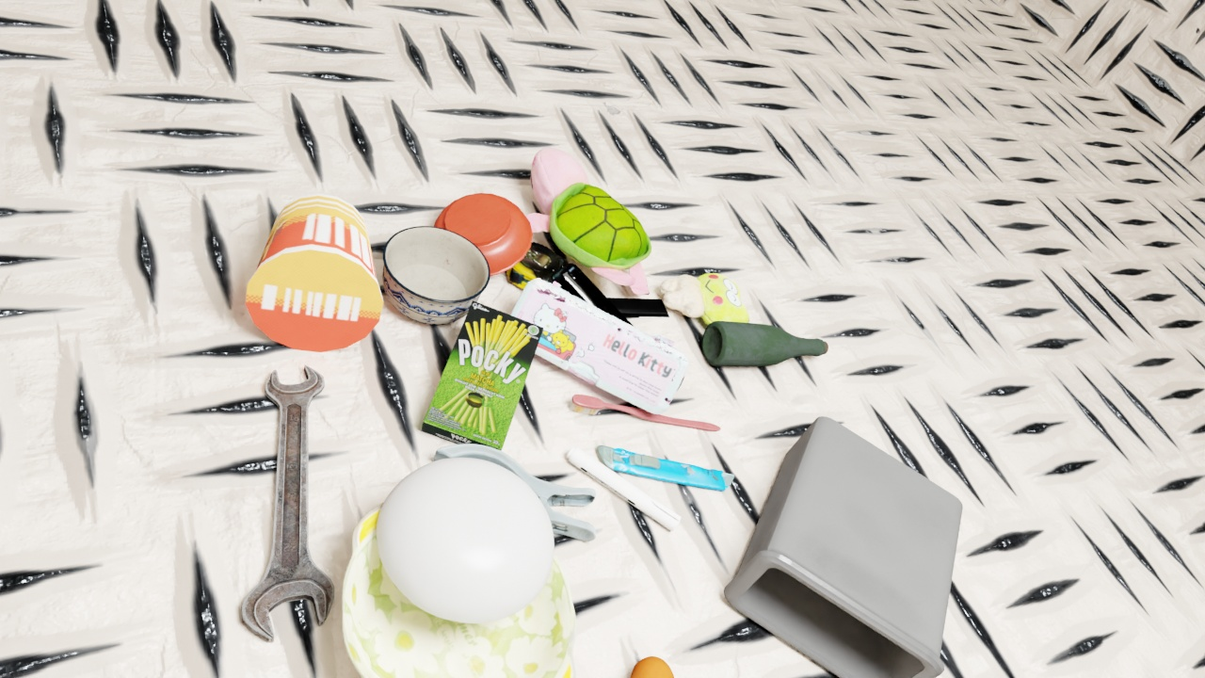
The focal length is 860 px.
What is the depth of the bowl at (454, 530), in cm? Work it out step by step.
Edges: (376, 540), (554, 540)
Real span across the view ≈ 14.5 cm
Span in the image = 554 - 376 = 178 px
Depth = focal length · real span / span in the image = 860 · 14.5 / 178 = 70.1 cm
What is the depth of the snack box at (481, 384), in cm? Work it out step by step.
Edges: (508, 314), (459, 443)
Real span across the view ≈ 14.1 cm
Span in the image = √((508 - 459)² + (443 - 314)²) = 138 px
Depth = focal length · real span / span in the image = 860 · 14.1 / 138 = 87.9 cm
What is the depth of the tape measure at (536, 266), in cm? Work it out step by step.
Edges: (554, 250), (519, 289)
Real span across the view ≈ 6.3 cm
Span in the image = √((554 - 519)² + (289 - 250)²) = 52 px
Depth = focal length · real span / span in the image = 860 · 6.3 / 52 = 104.2 cm
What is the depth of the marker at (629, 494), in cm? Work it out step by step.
Edges: (567, 450), (679, 526)
Real span across the view ≈ 13.7 cm
Span in the image = √((679 - 567)² + (526 - 450)²) = 135 px
Depth = focal length · real span / span in the image = 860 · 13.7 / 135 = 87.3 cm
